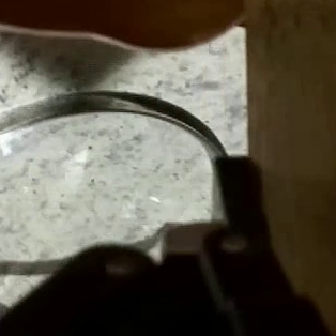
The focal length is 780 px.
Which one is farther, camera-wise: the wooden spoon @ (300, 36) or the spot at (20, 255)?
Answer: The spot at (20, 255) lies farther out.
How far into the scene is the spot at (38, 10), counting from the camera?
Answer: It's about 8.4 inches away.
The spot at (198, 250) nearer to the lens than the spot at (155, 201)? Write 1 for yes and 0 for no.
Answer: 1
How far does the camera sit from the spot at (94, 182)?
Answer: Somewhere near 19.3 inches.
